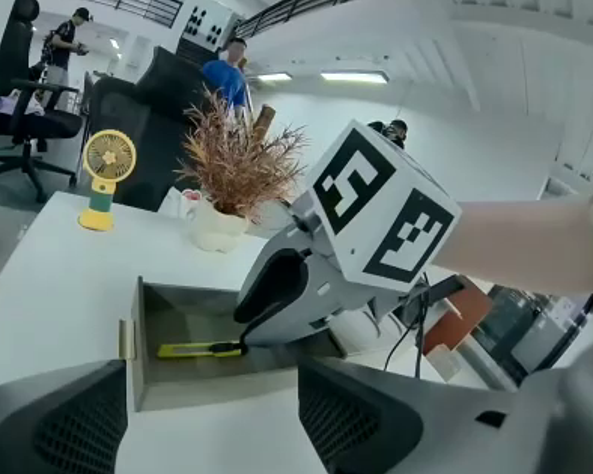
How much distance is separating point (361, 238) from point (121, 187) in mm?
656

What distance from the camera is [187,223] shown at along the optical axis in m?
0.449

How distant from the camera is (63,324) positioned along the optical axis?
0.422 ft

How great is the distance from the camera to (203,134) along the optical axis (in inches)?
12.64

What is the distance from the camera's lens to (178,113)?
1.914ft

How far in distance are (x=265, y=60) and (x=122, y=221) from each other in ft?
16.900

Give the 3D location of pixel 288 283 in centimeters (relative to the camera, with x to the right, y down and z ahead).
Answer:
(-0.7, 4.6, 22.5)

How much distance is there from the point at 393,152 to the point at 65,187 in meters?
1.701

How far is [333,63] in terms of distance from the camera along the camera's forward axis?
3362 millimetres

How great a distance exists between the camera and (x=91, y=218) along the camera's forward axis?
0.257 meters

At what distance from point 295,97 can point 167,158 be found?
452.4 cm

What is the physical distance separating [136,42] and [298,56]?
3919 mm

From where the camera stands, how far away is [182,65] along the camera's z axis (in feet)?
1.691

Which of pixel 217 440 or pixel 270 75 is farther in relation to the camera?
pixel 270 75

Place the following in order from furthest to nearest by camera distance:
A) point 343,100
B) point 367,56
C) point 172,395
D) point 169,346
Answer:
1. point 343,100
2. point 367,56
3. point 169,346
4. point 172,395

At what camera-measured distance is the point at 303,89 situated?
4205mm

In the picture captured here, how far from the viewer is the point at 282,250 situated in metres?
0.209

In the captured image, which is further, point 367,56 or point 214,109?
point 367,56

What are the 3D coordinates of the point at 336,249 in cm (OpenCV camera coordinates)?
(2.3, 0.7, 13.5)

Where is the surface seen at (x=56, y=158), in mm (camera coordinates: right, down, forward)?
(-1662, -624, 1005)

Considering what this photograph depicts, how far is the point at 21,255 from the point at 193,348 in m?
0.238

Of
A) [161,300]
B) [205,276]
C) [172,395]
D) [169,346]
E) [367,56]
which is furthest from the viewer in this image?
[367,56]
